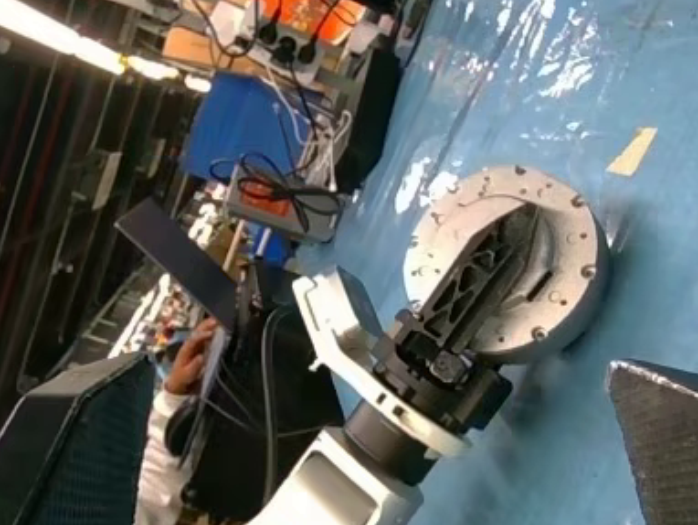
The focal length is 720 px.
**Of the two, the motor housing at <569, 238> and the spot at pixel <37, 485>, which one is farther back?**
the motor housing at <569, 238>

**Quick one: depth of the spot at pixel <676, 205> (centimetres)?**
approximately 30.6 centimetres

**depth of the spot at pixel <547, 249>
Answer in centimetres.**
approximately 30.8 centimetres

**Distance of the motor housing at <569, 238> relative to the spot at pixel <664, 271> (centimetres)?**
approximately 3.8 centimetres

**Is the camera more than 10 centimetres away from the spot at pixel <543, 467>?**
yes

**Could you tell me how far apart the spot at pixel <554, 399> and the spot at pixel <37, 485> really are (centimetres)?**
approximately 29.3 centimetres

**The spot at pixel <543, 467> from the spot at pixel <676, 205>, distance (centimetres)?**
approximately 12.1 centimetres

